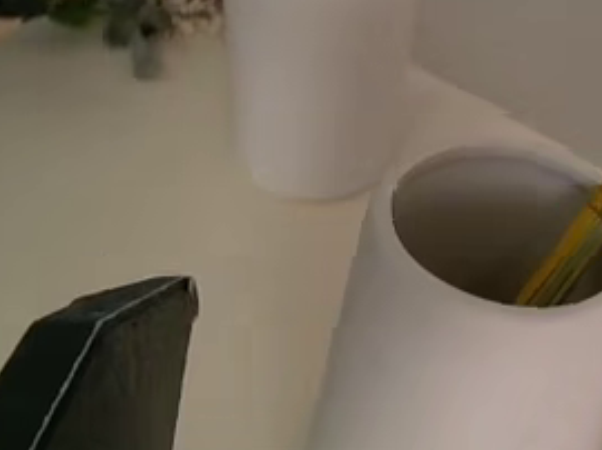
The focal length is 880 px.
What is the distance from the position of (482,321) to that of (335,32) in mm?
195

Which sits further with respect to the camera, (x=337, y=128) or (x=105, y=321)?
(x=337, y=128)

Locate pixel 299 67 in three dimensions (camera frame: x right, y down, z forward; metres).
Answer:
(0.000, -0.061, 0.342)

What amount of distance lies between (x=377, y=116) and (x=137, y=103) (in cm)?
12.8

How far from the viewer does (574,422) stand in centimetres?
17.7

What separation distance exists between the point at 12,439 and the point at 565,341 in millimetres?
117

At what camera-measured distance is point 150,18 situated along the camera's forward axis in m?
0.459

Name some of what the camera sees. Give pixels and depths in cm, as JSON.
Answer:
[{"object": "wider plain white cylinder vase", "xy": [464, 402], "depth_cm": 17.0}]

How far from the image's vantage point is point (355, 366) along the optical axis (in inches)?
7.44

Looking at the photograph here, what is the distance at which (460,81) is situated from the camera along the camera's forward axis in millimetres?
460

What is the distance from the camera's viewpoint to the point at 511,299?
0.670 feet

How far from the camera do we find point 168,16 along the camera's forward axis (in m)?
0.464

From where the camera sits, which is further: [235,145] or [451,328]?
[235,145]

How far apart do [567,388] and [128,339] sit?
0.112 m

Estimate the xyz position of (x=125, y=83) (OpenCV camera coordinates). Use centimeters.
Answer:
(-8.4, -6.9, 44.0)

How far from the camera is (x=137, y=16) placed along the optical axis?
1.511 feet

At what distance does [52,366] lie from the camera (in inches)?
2.88

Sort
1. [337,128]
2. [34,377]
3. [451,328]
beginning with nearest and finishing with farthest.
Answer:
[34,377]
[451,328]
[337,128]
